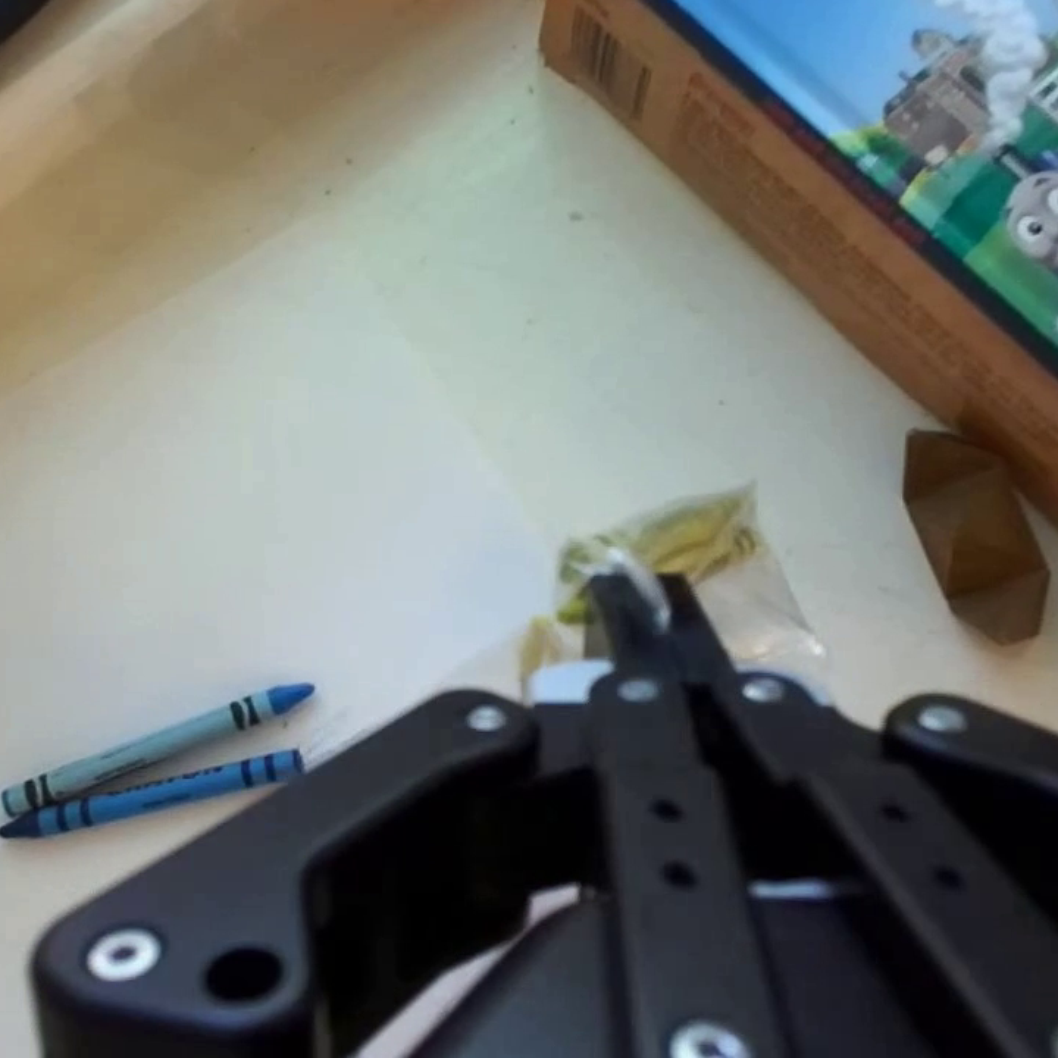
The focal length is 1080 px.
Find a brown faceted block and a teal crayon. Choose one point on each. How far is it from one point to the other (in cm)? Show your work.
Brown faceted block: at (961, 497), depth: about 30.1 cm
Teal crayon: at (249, 710), depth: about 30.3 cm
Offset across the image: about 20.8 cm
Depth offset = 30.3 - 30.1 = 0.2 cm
Straight-line distance = sqrt(offset across the image^2 + depth offset^2) = sqrt(20.8^2 + 0.2^2) = 20.8 cm
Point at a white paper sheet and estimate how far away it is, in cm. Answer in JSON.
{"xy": [216, 523], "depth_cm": 32.4}
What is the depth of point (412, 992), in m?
0.113
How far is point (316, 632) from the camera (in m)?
0.315
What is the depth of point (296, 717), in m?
0.309
